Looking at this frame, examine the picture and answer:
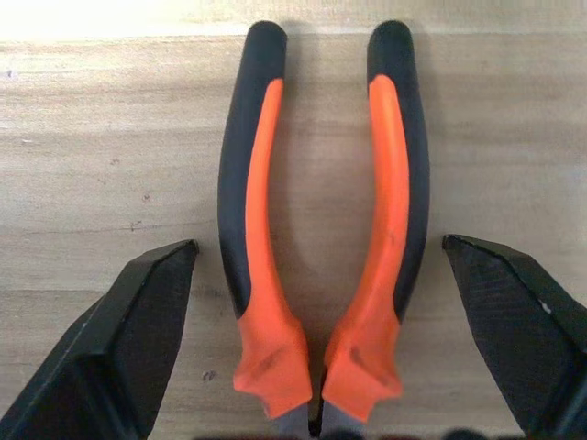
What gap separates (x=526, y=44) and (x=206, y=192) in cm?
10.5

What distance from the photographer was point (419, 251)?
0.090m

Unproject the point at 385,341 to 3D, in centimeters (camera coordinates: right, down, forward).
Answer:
(2.4, 3.0, 8.8)

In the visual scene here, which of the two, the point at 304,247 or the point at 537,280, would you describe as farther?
the point at 304,247

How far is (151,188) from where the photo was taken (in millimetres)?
106

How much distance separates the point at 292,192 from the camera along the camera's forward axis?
0.104 m

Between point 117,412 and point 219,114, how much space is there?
79 mm

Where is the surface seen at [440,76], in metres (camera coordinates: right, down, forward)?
(0.045, -0.042, 0.106)

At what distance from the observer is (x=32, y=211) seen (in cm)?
10.7

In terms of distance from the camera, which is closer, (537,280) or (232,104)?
(537,280)

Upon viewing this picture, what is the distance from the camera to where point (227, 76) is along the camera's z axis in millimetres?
107

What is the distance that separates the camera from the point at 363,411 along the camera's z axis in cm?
8.7

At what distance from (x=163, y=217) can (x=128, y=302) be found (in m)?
0.043

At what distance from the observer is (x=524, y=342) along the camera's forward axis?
70mm

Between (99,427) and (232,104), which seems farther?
(232,104)

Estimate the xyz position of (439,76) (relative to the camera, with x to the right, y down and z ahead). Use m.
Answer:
(0.045, -0.042, 0.106)

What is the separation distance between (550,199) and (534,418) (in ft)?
0.211

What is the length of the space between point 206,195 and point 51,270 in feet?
0.169

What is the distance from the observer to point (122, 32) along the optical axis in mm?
108

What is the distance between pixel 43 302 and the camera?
0.349 ft

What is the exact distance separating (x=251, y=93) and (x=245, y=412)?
0.292ft
